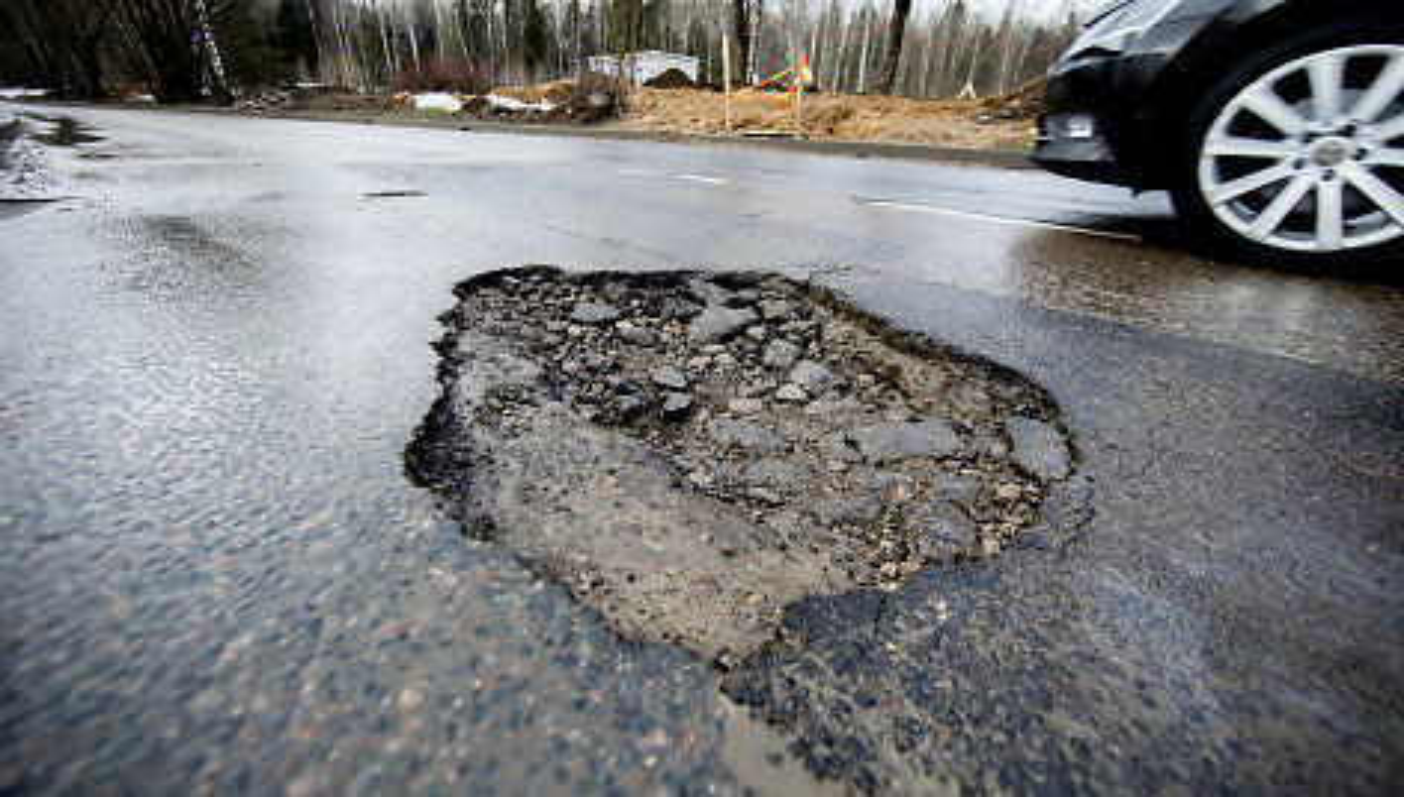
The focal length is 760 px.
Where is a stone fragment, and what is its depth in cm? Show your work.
Position in the image: (905, 441)
Edges: (849, 438), (959, 438)
Size in pixels = 959 - 849 = 110 px
Physical size ≈ 14.2 cm
Depth = focal length * physical size / size in pixels = 760 * 14.2 / 110 = 98.1 cm
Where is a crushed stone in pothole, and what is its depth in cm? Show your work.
Position in the image: (718, 447)
Edges: (426, 417), (1063, 477)
Size in pixels = sqrt((1063 - 426)^2 + (477 - 417)^2) = 640 px
Physical size ≈ 80.6 cm
Depth = focal length * physical size / size in pixels = 760 * 80.6 / 640 = 95.7 cm
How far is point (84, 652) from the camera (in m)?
0.693
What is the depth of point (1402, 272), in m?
1.393
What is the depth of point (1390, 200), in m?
1.304
